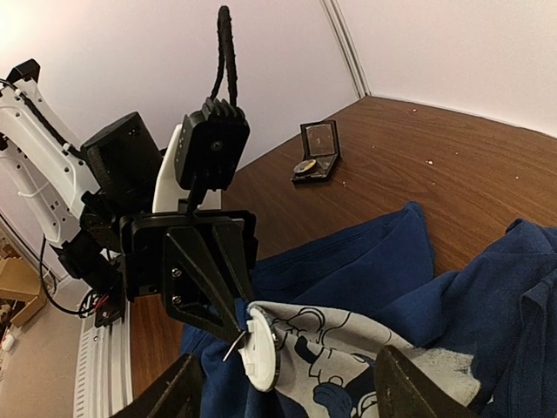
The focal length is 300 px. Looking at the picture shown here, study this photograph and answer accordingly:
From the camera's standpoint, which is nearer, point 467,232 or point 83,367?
point 467,232

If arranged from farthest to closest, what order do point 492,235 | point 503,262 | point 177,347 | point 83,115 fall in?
1. point 83,115
2. point 177,347
3. point 492,235
4. point 503,262

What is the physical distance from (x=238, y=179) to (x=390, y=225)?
14.84 inches

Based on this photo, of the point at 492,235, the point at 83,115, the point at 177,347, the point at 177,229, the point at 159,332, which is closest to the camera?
the point at 177,229

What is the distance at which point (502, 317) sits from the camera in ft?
0.596

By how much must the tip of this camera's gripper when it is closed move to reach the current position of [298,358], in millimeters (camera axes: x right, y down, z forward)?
(6, 23, 45)

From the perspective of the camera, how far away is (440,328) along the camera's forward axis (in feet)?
0.617

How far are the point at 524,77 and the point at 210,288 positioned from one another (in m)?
0.544

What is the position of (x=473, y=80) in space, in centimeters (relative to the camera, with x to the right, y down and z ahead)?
(36.2, -24.1, 44.7)

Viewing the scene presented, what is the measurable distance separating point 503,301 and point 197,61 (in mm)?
693

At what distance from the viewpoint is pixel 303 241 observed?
39.6 centimetres

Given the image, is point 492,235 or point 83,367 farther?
point 83,367

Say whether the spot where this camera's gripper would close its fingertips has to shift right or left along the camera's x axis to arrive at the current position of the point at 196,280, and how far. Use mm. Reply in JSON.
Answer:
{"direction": "left", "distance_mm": 50}

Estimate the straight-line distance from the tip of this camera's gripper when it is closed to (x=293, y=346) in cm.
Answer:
4.8

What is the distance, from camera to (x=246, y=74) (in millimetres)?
656

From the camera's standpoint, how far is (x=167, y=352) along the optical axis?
330mm

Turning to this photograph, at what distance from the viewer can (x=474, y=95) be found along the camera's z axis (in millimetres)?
462

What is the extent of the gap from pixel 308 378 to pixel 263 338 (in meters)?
0.038

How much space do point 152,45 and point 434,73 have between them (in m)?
0.613

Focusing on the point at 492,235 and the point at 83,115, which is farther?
the point at 83,115

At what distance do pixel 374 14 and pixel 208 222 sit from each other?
2.126 feet

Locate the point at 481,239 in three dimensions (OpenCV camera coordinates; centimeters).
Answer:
(21.7, 3.6, 27.1)

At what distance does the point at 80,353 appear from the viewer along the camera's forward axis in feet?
1.245

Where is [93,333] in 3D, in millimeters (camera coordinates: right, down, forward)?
(-331, 220, 411)

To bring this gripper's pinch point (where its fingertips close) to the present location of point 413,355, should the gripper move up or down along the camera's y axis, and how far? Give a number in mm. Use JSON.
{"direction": "down", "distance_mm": 58}

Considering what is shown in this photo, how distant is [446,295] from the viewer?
8.05 inches

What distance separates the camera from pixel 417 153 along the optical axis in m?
0.442
